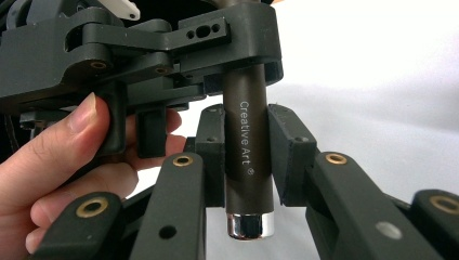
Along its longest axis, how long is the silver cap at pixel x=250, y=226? 1.7 cm
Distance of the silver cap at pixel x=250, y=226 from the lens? 8.5 cm
